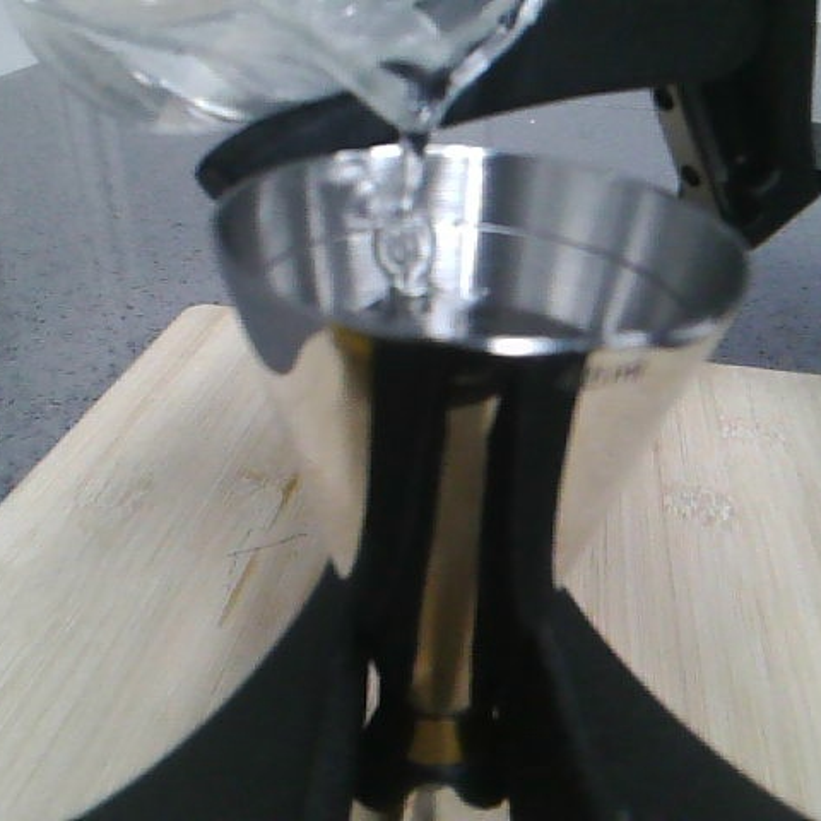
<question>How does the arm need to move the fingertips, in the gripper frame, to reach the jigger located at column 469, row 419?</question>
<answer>0.1 inches to the right, 1.7 inches up and 1.3 inches back</answer>
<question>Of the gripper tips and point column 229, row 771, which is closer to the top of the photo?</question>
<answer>the gripper tips</answer>
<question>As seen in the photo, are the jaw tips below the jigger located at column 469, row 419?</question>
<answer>yes</answer>
